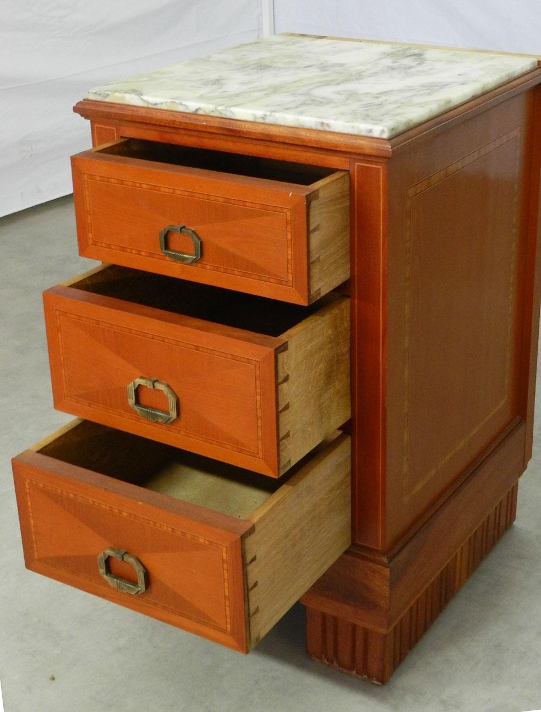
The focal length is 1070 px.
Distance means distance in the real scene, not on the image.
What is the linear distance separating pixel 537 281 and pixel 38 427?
3.63ft

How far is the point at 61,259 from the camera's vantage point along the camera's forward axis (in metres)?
3.10

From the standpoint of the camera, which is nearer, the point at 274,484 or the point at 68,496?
the point at 68,496

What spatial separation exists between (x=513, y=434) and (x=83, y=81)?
8.15 feet

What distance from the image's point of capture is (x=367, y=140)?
1199 millimetres

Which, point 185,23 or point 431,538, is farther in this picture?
point 185,23

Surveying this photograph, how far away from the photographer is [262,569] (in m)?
1.24

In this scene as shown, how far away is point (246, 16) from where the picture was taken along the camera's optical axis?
4.31 meters

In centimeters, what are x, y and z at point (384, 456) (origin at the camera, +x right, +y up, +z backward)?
(15, -13, -137)

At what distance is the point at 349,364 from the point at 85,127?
2.64 m

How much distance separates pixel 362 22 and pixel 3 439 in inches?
98.0

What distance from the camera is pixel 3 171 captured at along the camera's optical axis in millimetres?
3496

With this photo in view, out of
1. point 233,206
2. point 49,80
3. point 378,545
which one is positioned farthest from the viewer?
point 49,80

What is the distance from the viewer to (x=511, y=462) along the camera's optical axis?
5.79 ft

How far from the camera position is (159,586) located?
1.29 meters

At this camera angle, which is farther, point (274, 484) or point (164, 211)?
point (274, 484)

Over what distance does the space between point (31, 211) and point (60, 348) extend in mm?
2338

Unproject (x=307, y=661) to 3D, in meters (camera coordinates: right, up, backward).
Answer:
(0.06, -0.45, -1.59)

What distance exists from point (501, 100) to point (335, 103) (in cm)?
24

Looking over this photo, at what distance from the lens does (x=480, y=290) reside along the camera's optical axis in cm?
153

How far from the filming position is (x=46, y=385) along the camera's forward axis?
7.95 ft

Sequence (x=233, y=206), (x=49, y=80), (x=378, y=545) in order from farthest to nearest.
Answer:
(x=49, y=80) > (x=378, y=545) > (x=233, y=206)

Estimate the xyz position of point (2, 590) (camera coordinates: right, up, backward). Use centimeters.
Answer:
(-44, -39, -177)
